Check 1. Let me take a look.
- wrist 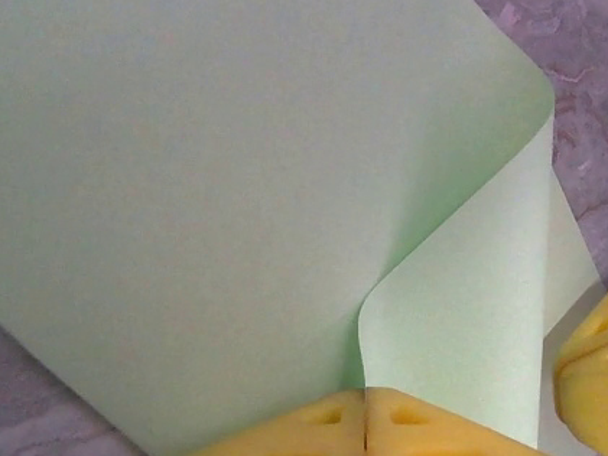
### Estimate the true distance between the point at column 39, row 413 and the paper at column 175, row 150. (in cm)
Close to 3.6 cm.

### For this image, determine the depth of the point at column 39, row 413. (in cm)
Estimated at 7.1 cm.

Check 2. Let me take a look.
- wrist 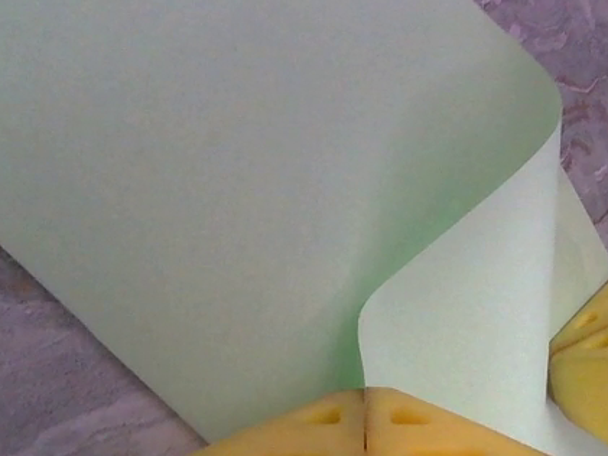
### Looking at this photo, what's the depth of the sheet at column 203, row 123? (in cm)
About 9.1 cm from the camera.

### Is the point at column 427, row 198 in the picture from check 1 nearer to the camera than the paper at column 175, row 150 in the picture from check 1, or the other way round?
The paper at column 175, row 150 in the picture from check 1 is closest.

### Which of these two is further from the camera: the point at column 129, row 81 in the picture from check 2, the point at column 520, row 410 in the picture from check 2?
the point at column 520, row 410 in the picture from check 2

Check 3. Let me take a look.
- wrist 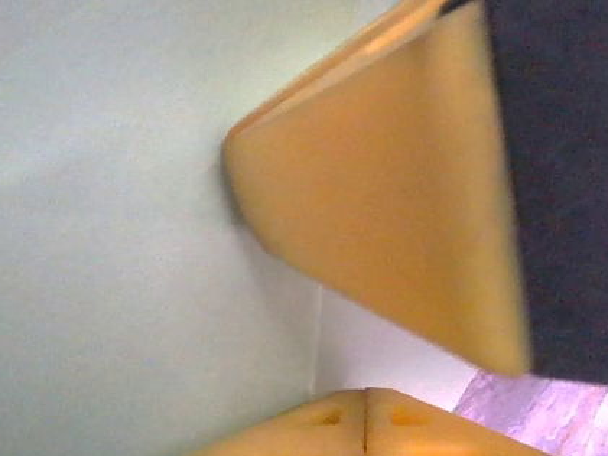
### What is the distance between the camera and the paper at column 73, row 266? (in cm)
Somewhere near 6.7 cm.

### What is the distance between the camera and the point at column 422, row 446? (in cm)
Its depth is about 7.0 cm.

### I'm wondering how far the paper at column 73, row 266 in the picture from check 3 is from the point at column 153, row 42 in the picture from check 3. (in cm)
I get 2.7 cm.

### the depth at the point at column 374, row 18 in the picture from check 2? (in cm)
Estimated at 10.7 cm.

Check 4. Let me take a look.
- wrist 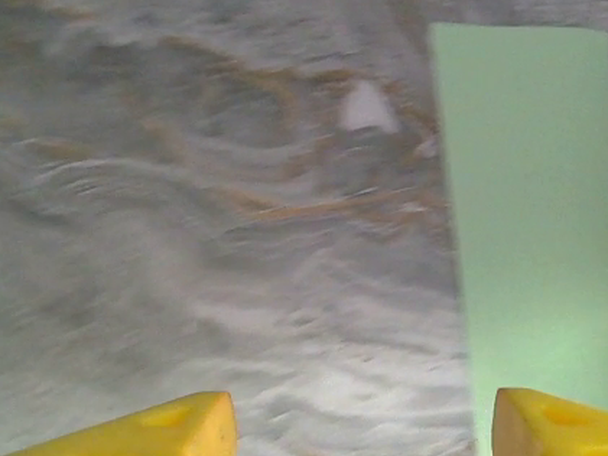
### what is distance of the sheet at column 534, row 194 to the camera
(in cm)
Maybe 22.2 cm.

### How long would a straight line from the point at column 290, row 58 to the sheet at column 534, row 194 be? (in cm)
About 11.5 cm, straight-line.

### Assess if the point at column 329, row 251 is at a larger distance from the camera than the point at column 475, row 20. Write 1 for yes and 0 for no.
0

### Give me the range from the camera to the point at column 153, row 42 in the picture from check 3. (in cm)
The point at column 153, row 42 in the picture from check 3 sits about 6.8 cm away.

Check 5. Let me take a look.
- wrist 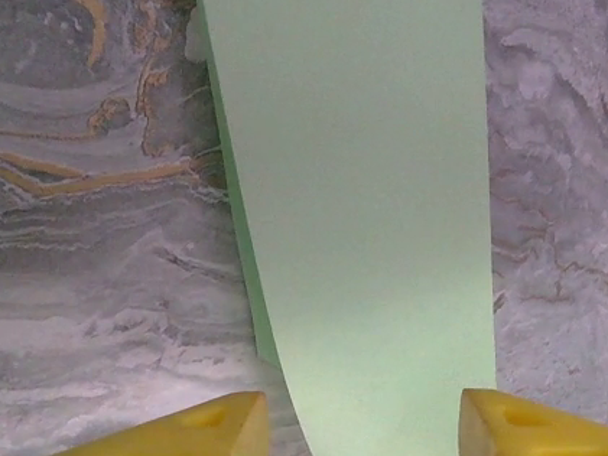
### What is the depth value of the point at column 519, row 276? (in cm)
It's 22.9 cm away.

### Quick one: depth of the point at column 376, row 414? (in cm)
Estimated at 18.3 cm.

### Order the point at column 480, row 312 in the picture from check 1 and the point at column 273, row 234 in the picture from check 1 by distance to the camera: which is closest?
The point at column 273, row 234 in the picture from check 1.

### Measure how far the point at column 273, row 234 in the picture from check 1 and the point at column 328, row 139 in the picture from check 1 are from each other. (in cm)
1.8 cm

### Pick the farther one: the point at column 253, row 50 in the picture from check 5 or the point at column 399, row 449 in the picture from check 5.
That would be the point at column 399, row 449 in the picture from check 5.

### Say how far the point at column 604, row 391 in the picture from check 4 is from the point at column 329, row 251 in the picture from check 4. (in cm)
The distance is about 15.1 cm.

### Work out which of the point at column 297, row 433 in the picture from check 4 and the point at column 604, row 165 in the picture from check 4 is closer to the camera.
The point at column 297, row 433 in the picture from check 4 is nearer.

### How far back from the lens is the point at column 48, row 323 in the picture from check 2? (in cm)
About 8.0 cm.

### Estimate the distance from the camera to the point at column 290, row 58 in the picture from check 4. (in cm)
About 17.5 cm.

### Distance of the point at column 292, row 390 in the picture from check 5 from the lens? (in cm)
The depth is 16.2 cm.

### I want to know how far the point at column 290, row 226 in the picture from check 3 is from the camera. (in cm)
About 6.7 cm from the camera.

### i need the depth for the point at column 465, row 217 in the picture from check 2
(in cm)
Looks like 11.6 cm.

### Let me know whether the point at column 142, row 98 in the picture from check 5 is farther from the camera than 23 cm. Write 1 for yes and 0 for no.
0

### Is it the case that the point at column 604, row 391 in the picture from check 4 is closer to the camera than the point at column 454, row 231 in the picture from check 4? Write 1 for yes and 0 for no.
0

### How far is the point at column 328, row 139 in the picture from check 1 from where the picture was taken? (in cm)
9.2 cm.

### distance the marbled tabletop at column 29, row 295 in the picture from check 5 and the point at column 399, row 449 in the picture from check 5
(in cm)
Just about 12.8 cm.

